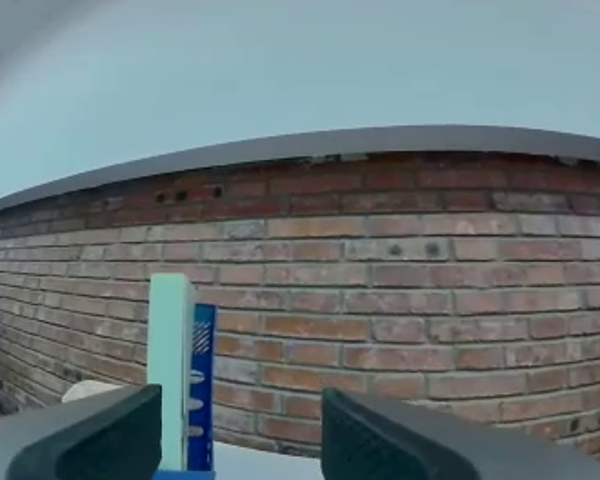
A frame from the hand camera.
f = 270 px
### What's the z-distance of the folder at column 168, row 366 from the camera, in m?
Around 0.23 m.

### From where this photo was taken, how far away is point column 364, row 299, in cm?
Roughly 60 cm.

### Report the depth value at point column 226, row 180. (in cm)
Close to 73 cm.

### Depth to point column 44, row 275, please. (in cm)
Somewhere near 75 cm.

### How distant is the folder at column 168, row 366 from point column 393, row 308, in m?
About 0.49 m, straight-line.

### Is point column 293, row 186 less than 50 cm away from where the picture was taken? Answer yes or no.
No

